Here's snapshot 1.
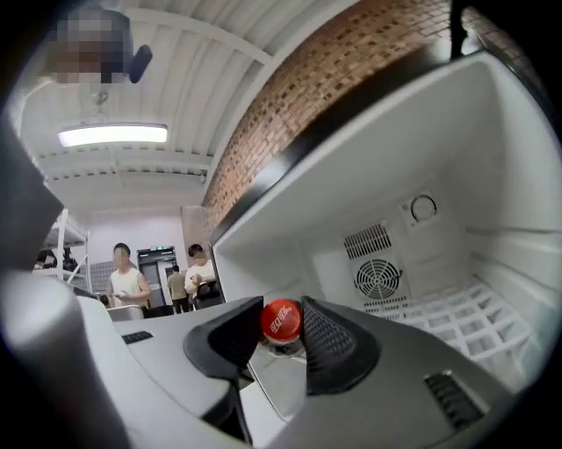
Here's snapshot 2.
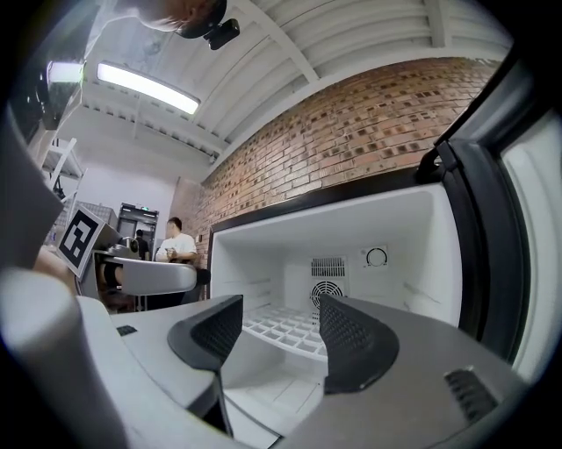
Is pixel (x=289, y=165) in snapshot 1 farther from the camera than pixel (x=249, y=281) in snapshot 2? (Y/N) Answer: N.
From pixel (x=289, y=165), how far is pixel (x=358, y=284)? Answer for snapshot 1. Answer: 272 millimetres.
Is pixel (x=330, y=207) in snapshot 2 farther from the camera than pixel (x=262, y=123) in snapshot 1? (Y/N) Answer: N.
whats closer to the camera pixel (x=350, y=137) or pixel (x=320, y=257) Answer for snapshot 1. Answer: Pixel (x=350, y=137).
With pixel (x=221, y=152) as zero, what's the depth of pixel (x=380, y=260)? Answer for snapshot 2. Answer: -1599 millimetres.
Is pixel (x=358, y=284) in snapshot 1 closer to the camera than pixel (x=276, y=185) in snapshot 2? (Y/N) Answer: Y.
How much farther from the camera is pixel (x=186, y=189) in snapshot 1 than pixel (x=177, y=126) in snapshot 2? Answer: 639 millimetres.
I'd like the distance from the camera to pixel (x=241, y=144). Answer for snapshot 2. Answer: 1472 millimetres.
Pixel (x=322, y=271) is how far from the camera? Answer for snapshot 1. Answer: 308 millimetres.
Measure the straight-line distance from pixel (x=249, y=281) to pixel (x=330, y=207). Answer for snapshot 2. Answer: 294 millimetres.
